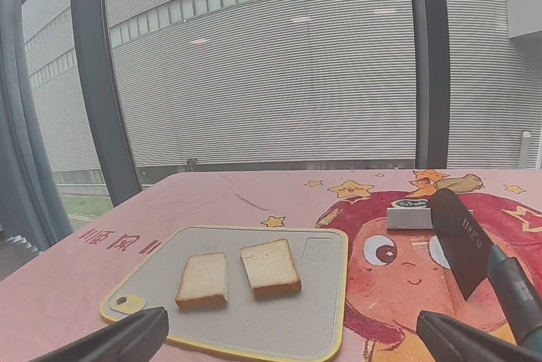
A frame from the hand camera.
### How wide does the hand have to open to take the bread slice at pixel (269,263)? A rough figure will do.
The bread slice at pixel (269,263): about 2 inches.

